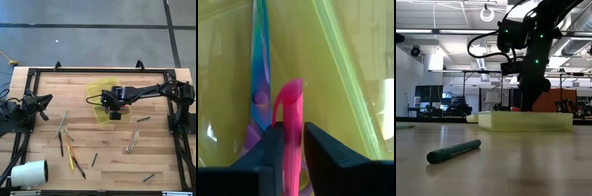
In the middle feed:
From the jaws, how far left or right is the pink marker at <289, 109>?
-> left: 3 mm
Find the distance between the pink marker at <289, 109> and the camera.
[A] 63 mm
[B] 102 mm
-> [B]
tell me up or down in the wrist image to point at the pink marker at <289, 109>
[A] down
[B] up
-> [B]
